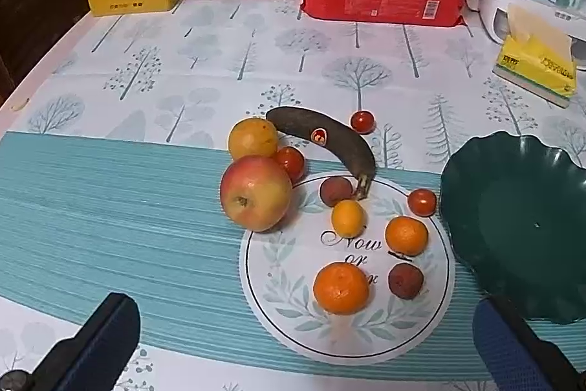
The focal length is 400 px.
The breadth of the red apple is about 6.7 centimeters.
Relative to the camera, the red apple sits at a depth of 34.8 centimeters.
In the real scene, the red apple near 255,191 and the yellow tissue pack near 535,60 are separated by 47.5 centimeters, point to point.
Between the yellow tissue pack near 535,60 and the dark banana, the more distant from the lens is the yellow tissue pack.
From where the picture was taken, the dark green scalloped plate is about 39.1 centimeters away.
